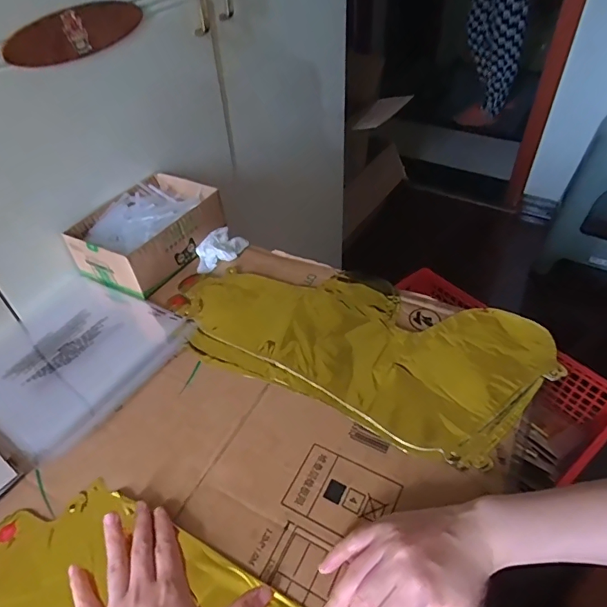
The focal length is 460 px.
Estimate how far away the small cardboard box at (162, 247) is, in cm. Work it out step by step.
Edges: (88, 276), (216, 188)
True span ≈ 22.3 cm
Span in pixels = sqrt((216 - 88)^2 + (276 - 188)^2) = 155 px
Distance from the camera = focal length * true span / span in pixels = 460 * 22.3 / 155 = 66.2 cm
